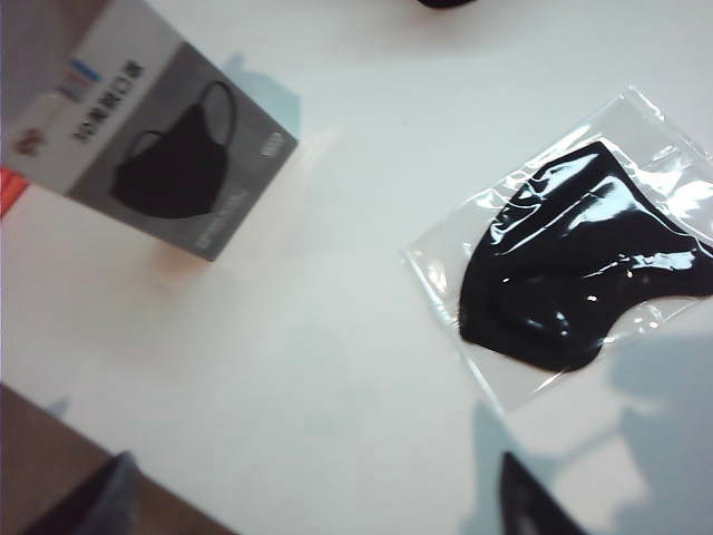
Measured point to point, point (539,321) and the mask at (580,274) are 3.2 cm apart.
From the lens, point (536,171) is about 29.9 cm away.
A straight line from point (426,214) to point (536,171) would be 7.1 cm long.
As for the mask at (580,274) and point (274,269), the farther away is point (274,269).
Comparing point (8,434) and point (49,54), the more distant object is point (8,434).
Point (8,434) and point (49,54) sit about 37.7 cm from each other.
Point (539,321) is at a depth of 26.9 cm.
